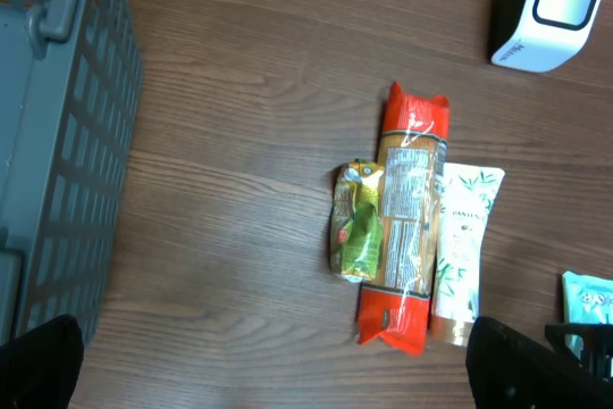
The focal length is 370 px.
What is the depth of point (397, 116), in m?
0.43
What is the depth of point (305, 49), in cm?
46.1
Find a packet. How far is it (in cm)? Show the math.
Pixel: (357, 228)
Endpoints: (355, 282), (357, 160)
Apparent size = sqrt((357 - 355)^2 + (282 - 160)^2) = 122 px
Actual size: about 12.8 cm
Depth = focal length * actual size / apparent size = 370 * 12.8 / 122 = 38.8 cm
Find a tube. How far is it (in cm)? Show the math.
Pixel: (470, 186)
Endpoints: (454, 344), (474, 166)
Apparent size = sqrt((474 - 454)^2 + (344 - 166)^2) = 179 px
Actual size: about 21.0 cm
Depth = focal length * actual size / apparent size = 370 * 21.0 / 179 = 43.4 cm
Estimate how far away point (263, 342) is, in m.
0.42
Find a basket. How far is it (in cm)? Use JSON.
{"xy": [39, 50], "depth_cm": 16.5}
